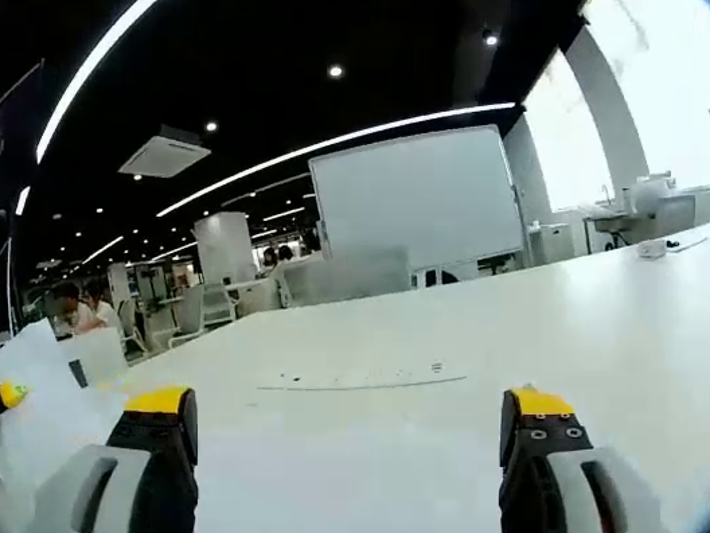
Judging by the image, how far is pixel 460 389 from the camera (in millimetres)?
276

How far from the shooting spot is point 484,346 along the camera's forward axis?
365mm

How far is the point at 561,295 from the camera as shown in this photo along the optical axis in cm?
46.7

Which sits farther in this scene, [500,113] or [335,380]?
[500,113]

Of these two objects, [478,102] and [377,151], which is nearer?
[377,151]

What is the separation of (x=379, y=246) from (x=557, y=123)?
3.29m

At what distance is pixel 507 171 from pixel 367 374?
1.17 meters

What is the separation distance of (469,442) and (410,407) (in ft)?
0.29

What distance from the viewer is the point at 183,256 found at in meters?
4.47

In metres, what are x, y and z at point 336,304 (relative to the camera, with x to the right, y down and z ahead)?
(-0.061, 0.130, 0.953)

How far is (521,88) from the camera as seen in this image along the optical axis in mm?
3005

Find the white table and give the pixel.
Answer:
(590, 330)

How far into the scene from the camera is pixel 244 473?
7.41 inches

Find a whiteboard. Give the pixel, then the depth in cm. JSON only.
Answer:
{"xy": [416, 195], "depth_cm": 117.3}

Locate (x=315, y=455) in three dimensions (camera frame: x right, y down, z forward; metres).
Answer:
(-0.034, 0.169, 0.211)

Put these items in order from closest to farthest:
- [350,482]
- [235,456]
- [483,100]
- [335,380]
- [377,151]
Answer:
[350,482] → [235,456] → [335,380] → [377,151] → [483,100]

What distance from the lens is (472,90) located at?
10.278 feet

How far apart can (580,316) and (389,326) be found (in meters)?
0.38

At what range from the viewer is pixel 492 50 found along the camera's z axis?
7.292 feet

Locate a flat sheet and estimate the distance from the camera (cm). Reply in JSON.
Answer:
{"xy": [362, 377], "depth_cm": 36.5}
